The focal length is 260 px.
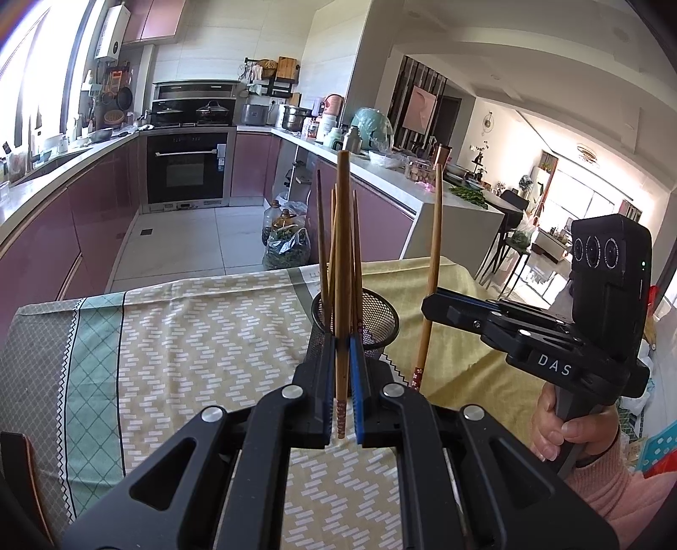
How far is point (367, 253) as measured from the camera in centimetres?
103.0

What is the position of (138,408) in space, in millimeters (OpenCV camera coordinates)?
(-210, 140, 182)

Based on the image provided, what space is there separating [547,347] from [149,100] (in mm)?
3019

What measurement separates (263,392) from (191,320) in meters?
0.143

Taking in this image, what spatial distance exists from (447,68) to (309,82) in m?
2.395

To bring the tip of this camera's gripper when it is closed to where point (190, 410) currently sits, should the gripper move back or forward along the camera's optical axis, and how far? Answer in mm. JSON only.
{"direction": "forward", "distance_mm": 76}

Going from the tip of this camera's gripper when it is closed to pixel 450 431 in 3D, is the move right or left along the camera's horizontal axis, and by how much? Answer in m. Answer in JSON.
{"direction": "right", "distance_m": 0.034}

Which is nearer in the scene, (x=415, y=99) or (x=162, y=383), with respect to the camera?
(x=162, y=383)

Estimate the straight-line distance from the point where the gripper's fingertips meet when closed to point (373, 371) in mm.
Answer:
39

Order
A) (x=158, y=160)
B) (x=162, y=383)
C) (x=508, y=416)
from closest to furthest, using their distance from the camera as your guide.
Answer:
(x=162, y=383) → (x=508, y=416) → (x=158, y=160)

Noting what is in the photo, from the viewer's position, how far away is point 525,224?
1999mm

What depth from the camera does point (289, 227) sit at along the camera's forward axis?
5.125 feet

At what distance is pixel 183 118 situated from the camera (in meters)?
1.708

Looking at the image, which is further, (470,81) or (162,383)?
(470,81)

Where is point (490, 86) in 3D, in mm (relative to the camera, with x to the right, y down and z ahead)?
(2464, -3062, 2893)

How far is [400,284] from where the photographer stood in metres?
0.481

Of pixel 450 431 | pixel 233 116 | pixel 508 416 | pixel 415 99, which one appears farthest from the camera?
pixel 415 99

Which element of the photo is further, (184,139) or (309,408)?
(184,139)

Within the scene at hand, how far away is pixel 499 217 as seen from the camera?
3.380ft

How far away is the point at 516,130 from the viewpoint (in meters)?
4.195

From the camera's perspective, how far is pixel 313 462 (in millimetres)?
200

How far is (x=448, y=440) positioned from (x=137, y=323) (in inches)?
14.37

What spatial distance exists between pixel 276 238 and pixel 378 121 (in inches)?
40.57

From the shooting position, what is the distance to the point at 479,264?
116.5 cm

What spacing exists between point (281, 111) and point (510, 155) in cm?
525.2

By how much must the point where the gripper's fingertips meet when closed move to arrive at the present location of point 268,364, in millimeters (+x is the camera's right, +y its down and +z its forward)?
(-84, 71, 154)

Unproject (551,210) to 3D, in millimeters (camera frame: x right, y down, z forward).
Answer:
(5127, -1532, 4648)
